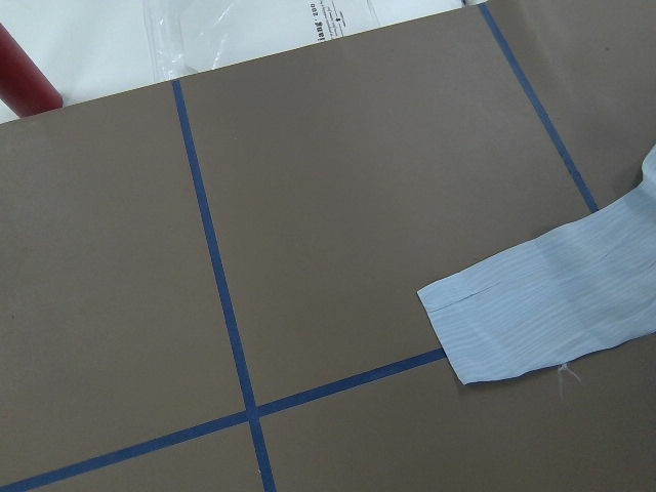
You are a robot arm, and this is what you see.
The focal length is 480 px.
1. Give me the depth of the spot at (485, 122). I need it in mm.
Maybe 553 millimeters.
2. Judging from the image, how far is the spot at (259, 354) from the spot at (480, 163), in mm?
Roughly 317 millimeters in a straight line.
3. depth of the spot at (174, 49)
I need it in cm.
Looks like 72.4 centimeters.
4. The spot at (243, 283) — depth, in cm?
49.1 centimeters from the camera.
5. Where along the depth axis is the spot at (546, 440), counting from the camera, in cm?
Around 43.4 centimeters.
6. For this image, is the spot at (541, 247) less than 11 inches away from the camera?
No
